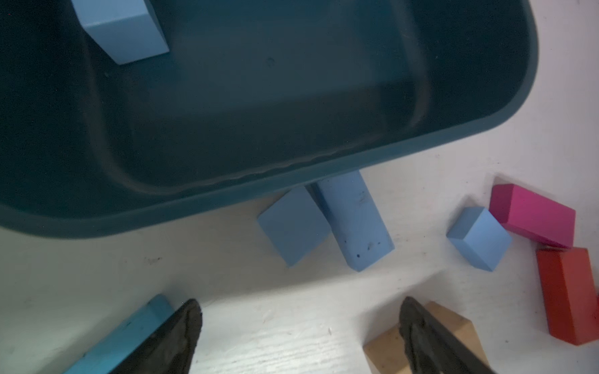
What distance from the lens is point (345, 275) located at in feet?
0.488

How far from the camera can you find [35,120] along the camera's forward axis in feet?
0.319

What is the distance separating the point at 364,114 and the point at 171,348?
0.155 m

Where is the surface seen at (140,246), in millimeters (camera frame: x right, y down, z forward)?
(-90, 31, 130)

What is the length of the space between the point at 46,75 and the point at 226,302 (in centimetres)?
14.1

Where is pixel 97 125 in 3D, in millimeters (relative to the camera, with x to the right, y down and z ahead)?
(-112, -32, 125)

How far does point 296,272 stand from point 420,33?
0.181m

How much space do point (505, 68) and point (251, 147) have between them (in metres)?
0.147

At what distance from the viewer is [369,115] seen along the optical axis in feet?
0.521

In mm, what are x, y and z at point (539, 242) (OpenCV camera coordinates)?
(190, 41, 178)

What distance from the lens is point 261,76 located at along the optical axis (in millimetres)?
147

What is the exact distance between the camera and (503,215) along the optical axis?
16.2cm

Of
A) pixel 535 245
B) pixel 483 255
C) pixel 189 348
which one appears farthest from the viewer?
pixel 535 245

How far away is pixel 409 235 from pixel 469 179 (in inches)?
2.62

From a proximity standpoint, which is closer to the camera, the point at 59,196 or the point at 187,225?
the point at 59,196

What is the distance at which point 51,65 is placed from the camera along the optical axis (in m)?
0.112

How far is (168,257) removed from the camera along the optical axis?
13.2cm

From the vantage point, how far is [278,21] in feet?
0.500

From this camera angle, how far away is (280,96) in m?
0.148

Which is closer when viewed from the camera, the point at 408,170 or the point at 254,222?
the point at 254,222

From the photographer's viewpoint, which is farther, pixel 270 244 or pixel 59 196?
pixel 270 244

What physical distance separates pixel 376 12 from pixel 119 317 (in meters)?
0.248

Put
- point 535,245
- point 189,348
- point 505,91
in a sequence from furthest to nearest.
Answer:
point 535,245, point 505,91, point 189,348
